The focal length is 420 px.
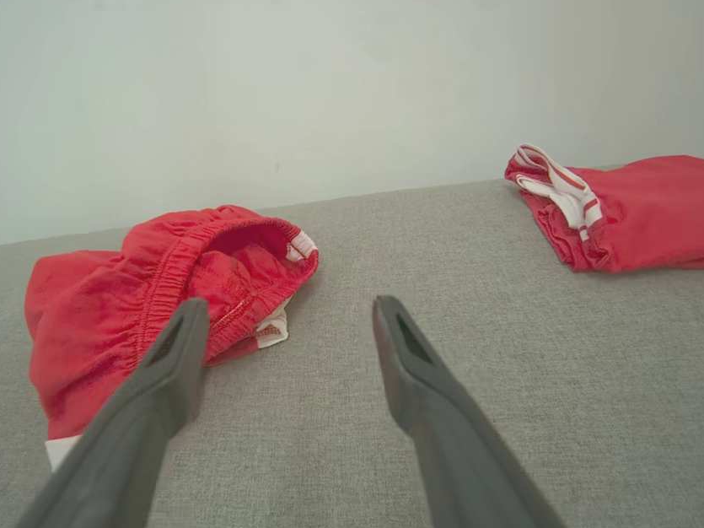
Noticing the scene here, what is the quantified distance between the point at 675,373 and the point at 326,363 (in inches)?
7.23

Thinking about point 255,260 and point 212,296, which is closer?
point 212,296

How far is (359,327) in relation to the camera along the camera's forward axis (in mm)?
267

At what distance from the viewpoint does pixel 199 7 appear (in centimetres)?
51.2

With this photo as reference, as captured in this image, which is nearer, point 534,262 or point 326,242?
point 534,262

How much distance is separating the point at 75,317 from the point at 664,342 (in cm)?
31.7

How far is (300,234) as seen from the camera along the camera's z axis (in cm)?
30.2

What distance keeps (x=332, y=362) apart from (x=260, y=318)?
0.051 m

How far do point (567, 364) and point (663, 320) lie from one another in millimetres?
71

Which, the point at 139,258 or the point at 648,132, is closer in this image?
the point at 139,258

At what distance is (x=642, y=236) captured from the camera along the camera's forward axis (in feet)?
0.940

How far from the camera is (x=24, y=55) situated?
0.533 m

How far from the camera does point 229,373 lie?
24.5 centimetres

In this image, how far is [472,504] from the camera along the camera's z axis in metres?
0.063

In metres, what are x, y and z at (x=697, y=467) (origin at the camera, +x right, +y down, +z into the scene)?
(0.151, 0.089, 0.183)

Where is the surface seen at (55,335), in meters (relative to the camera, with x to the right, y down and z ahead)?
(-0.151, 0.035, 0.190)

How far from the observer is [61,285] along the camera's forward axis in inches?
8.60
